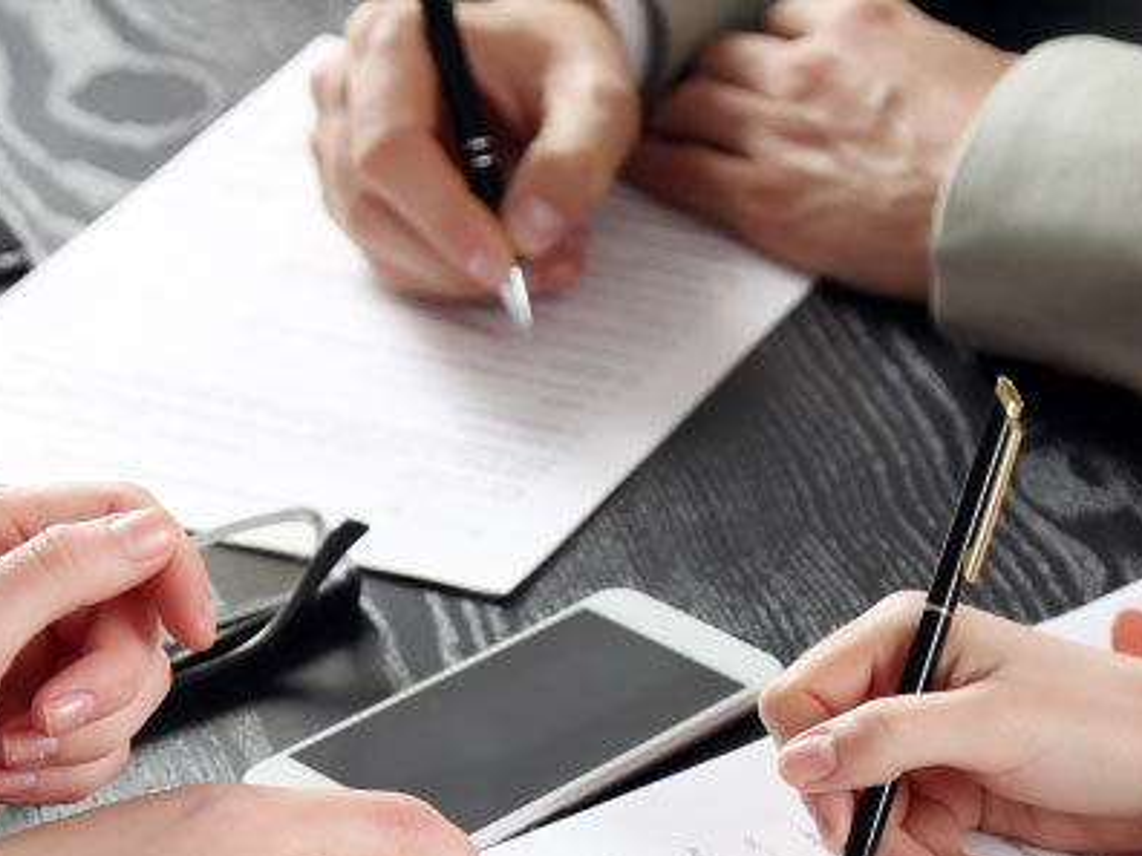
which nearer the white paper document @ (x=330, y=367) vs the white smartphone @ (x=540, y=716) - the white smartphone
3D dist the ballpoint pen @ (x=938, y=623) to the eyeglasses @ (x=263, y=612) - 0.166 meters
the pen clip @ (x=999, y=476) longest visible dimension - 0.042 meters
the white paper document @ (x=330, y=367) ↔ the pen clip @ (x=999, y=476) distance - 0.256 meters
